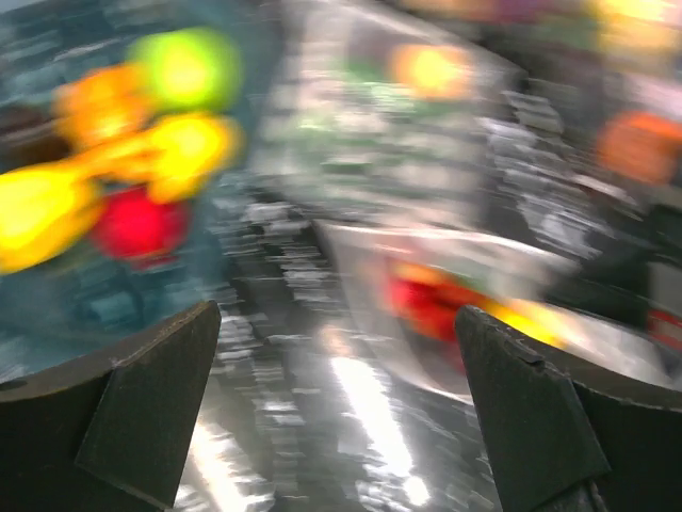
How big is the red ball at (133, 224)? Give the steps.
Physical size ≈ 7.8 cm
Edges: (103, 213), (180, 242)
Apparent size = √((180 - 103)² + (242 - 213)²) = 82 px
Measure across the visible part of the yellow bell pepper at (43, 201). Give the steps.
Physical size ≈ 8.4 cm
Edges: (36, 166), (54, 256)
Apparent size = √((54 - 36)² + (256 - 166)²) = 92 px
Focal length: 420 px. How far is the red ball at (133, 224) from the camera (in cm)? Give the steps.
Distance from the camera = focal length · physical size / apparent size = 420 · 7.8 / 82 = 40.0 cm
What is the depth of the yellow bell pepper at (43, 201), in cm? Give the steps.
Distance from the camera = focal length · physical size / apparent size = 420 · 8.4 / 92 = 38.3 cm
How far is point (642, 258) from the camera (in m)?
0.210
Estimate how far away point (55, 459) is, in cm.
6.5
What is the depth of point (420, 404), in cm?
45.0
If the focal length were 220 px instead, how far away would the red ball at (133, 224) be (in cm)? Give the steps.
Distance from the camera = focal length · physical size / apparent size = 220 · 7.8 / 82 = 20.9 cm
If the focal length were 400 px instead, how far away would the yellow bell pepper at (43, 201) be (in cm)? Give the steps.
Distance from the camera = focal length · physical size / apparent size = 400 · 8.4 / 92 = 36.5 cm
